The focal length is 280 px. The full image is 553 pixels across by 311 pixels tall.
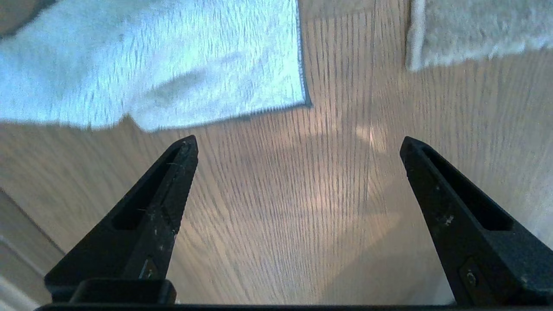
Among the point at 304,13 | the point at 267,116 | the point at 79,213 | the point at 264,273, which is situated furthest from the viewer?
the point at 264,273

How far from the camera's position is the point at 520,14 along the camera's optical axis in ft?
0.72

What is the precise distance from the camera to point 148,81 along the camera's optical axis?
224mm

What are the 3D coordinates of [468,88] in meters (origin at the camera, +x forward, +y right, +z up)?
(0.264, 0.181, 0.069)

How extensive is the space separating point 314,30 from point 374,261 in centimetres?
33.9

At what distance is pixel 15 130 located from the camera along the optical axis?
0.24 m

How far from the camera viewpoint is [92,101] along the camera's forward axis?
0.23 m

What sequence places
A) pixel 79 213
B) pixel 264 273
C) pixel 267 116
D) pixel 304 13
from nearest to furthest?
1. pixel 304 13
2. pixel 267 116
3. pixel 79 213
4. pixel 264 273

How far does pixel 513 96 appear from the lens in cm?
27.3

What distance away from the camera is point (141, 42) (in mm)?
207

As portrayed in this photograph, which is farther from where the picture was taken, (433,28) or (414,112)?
(414,112)

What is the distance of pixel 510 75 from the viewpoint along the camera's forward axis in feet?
0.85

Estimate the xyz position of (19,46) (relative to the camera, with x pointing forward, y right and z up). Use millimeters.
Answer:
(202, -186, 83)

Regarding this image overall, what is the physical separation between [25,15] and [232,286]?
379 millimetres

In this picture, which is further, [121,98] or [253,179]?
[253,179]

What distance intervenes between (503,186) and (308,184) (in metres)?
0.25

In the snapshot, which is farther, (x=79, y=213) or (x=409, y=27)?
(x=79, y=213)

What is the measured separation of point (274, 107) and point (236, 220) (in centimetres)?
15.3

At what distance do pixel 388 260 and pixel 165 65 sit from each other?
15.42 inches

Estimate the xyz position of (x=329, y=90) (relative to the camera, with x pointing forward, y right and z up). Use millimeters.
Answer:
(251, 47, 63)

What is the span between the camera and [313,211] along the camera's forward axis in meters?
0.34

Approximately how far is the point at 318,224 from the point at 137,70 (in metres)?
0.26

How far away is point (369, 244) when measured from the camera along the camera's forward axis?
0.39 m
